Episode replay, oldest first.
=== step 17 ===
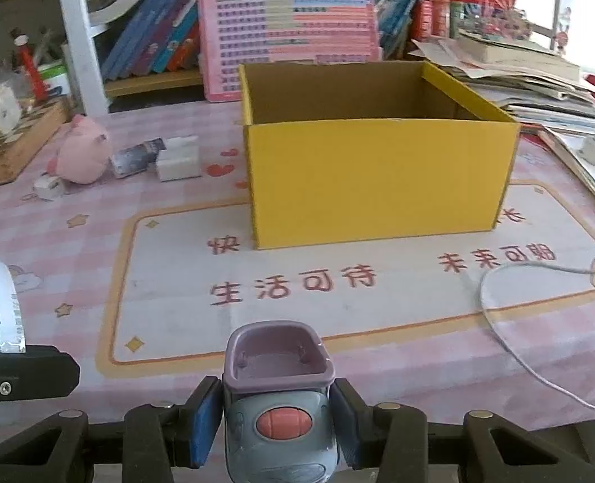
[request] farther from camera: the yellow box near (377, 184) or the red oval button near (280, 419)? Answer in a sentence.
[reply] It's the yellow box.
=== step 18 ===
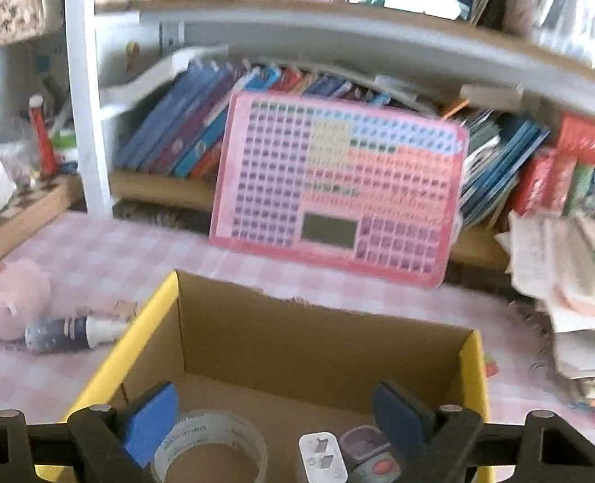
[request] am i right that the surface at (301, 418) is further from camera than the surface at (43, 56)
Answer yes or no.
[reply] no
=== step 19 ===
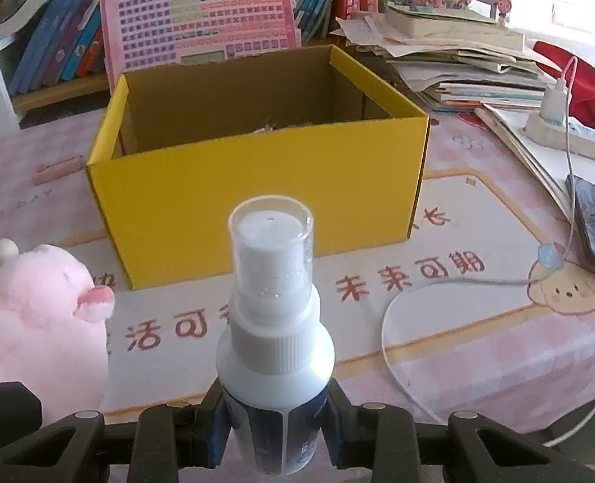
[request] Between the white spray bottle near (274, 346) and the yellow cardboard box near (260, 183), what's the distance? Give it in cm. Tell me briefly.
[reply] Somewhere around 21.1 centimeters.
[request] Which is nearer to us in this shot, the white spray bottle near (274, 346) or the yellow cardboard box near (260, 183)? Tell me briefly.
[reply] Going with the white spray bottle.
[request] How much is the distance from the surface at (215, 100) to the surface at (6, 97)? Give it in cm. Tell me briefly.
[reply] About 44.7 centimeters apart.
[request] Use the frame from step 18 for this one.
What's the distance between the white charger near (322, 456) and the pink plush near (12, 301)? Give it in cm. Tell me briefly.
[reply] About 32.0 centimeters, straight-line.
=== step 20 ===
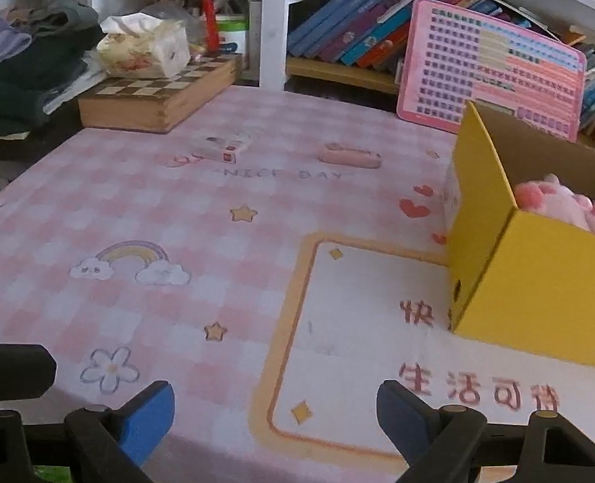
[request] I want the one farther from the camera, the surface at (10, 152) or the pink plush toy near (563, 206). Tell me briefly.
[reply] The surface at (10, 152), I'd say.
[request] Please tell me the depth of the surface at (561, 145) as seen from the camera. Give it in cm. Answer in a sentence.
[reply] Its depth is about 38.5 centimeters.
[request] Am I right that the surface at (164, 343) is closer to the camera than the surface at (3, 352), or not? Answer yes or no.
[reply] no
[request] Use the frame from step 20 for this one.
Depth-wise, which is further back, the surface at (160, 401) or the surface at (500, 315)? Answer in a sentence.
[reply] The surface at (500, 315) is further.
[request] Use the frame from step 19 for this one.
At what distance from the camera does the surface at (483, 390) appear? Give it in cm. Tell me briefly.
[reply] Depth: 25.8 centimeters.
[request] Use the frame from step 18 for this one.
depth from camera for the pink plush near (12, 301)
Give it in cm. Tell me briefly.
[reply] Approximately 33.8 centimeters.
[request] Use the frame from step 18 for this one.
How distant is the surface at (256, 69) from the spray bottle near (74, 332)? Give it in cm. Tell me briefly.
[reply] 42.0 centimeters or so.
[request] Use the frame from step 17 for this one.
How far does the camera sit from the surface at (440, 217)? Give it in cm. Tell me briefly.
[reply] 37.5 centimeters, roughly.
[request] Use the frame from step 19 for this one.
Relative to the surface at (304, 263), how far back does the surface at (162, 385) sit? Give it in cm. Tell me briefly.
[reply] Looks like 17.6 centimeters.
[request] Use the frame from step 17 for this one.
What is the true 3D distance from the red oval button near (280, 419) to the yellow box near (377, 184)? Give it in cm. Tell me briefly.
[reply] Looks like 26.2 centimeters.
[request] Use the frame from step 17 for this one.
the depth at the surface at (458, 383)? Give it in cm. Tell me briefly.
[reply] Roughly 28.0 centimeters.
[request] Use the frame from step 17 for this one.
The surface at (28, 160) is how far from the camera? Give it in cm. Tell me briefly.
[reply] 56.2 centimeters.
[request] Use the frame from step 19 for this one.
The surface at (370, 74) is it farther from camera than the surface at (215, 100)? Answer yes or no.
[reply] no
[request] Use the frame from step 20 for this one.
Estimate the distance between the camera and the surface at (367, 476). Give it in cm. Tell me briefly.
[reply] Estimated at 21.1 centimeters.
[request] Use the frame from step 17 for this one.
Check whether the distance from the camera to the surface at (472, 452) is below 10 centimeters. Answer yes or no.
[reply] yes
